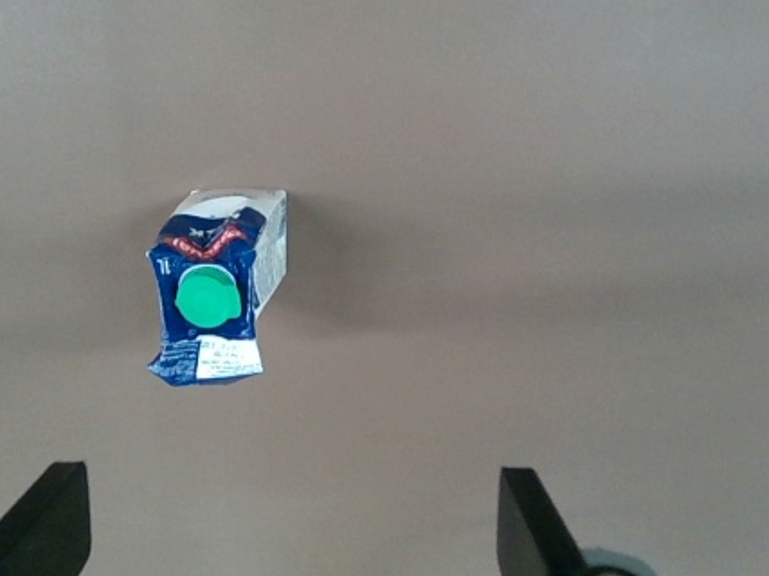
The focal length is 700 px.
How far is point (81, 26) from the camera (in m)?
0.52
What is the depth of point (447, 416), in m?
0.60
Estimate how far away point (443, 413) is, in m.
0.60
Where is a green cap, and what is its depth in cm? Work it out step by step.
Position in the image: (208, 299)
Edges: (194, 266), (220, 324)
Size in the image = √((220 - 194)² + (324 - 266)²) = 64 px
True size ≈ 3.4 cm
Distance from the camera = focal length · true size / size in the image = 700 · 3.4 / 64 = 37.2 cm
